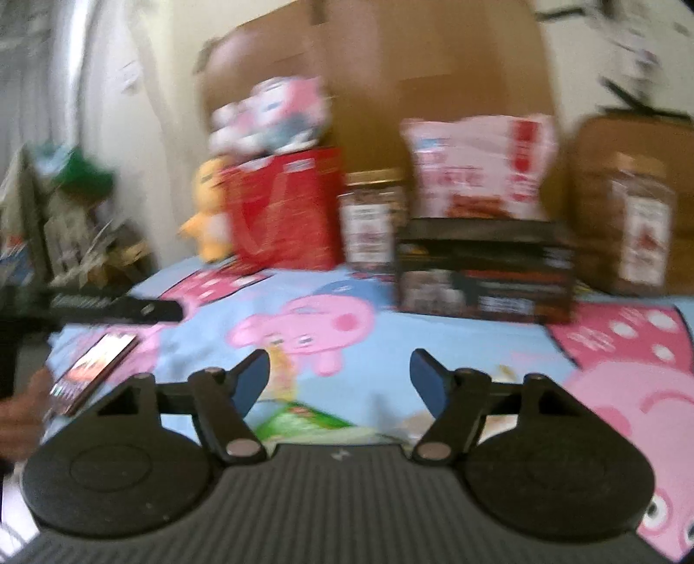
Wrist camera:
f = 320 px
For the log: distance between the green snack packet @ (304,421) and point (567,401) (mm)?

169 millimeters

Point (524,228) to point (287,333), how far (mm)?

309 millimeters

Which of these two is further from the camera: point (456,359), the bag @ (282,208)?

The bag @ (282,208)

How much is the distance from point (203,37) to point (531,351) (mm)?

915 millimeters

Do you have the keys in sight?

No

